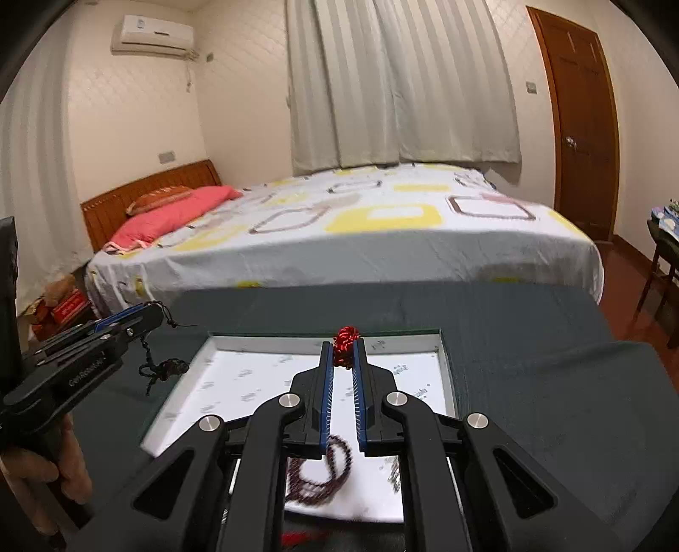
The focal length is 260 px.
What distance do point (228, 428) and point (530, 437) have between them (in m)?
0.26

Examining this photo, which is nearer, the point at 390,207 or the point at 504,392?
the point at 504,392

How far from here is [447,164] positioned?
153.8 cm

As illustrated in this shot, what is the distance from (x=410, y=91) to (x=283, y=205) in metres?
1.22

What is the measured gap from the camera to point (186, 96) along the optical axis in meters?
1.52

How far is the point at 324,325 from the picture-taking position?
1.338 feet

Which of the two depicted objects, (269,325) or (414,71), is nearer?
(269,325)

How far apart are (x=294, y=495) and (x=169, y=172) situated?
2135mm

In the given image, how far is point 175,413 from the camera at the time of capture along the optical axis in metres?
0.25

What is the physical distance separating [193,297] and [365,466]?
575 mm

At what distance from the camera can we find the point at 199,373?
0.32 m

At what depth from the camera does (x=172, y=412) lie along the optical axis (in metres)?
0.25

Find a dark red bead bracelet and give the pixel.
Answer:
(324, 469)

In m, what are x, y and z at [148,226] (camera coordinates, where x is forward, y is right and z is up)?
(1.006, -0.972, 0.294)

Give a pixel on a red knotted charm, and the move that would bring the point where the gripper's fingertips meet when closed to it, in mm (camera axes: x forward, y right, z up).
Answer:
[346,339], offset (0, 1, 9)

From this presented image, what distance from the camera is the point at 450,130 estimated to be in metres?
1.39

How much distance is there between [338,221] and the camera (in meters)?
0.61

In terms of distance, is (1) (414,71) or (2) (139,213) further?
(1) (414,71)

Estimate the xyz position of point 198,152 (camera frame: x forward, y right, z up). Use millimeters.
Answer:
(1839, -1291, 1180)
